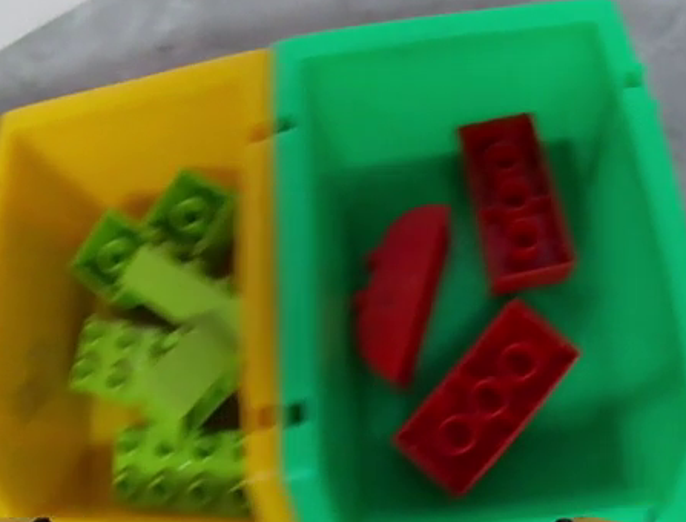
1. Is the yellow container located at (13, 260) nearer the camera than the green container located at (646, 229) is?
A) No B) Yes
A)
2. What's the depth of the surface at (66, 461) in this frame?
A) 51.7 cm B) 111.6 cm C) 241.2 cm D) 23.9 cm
D)
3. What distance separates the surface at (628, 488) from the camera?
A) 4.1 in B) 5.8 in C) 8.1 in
C)
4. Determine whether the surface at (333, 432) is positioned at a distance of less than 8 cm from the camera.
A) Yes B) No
B)
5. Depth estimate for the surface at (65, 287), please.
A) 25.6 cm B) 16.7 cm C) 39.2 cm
A)
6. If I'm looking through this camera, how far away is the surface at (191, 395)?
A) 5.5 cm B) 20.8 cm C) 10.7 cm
B)
